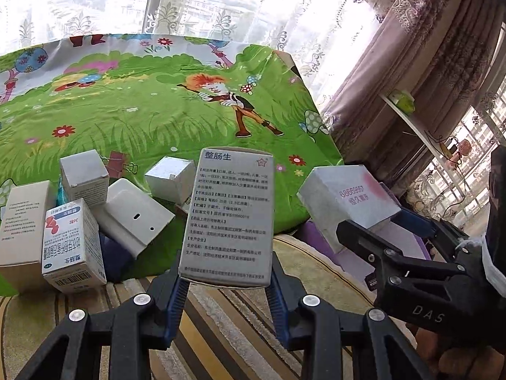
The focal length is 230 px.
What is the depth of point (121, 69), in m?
0.44
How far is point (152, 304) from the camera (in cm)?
7.2
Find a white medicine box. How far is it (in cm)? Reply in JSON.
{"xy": [170, 179], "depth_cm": 22.7}
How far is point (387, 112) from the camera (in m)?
1.15
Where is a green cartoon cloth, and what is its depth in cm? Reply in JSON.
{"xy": [136, 98], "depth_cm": 38.0}
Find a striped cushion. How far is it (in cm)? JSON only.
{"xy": [225, 367], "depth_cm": 10.9}
